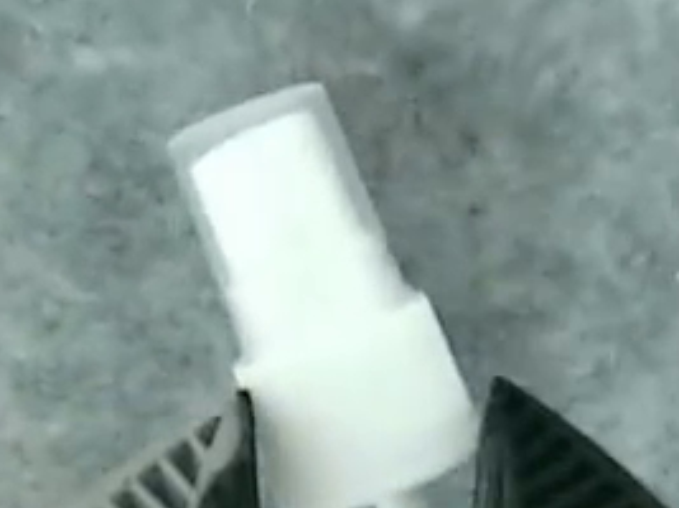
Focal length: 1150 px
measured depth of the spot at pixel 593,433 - 0.12 m
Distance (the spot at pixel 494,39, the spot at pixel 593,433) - 0.04 m
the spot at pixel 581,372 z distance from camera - 0.12 m
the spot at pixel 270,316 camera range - 0.11 m
